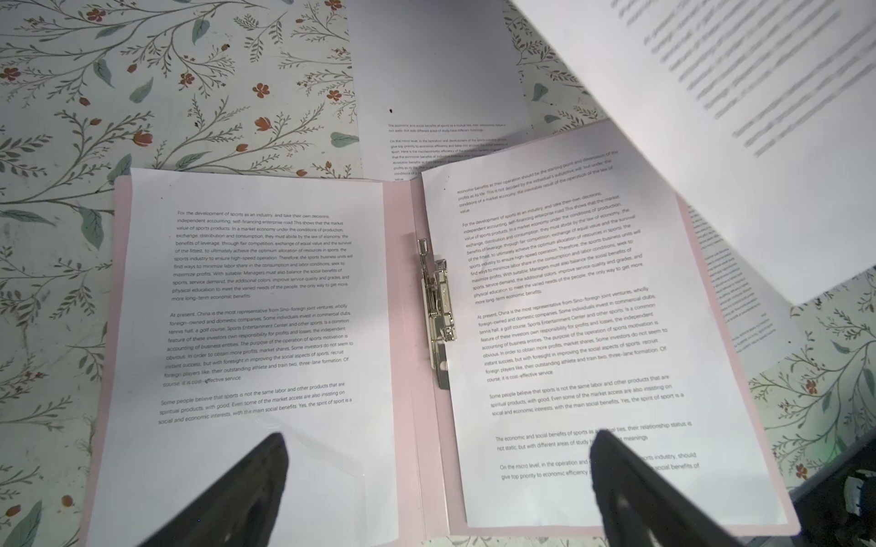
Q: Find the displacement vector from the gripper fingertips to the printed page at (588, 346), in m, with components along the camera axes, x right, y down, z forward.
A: (0.123, 0.004, 0.156)
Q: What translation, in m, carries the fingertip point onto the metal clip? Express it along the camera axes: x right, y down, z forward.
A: (-0.001, -0.037, 0.196)
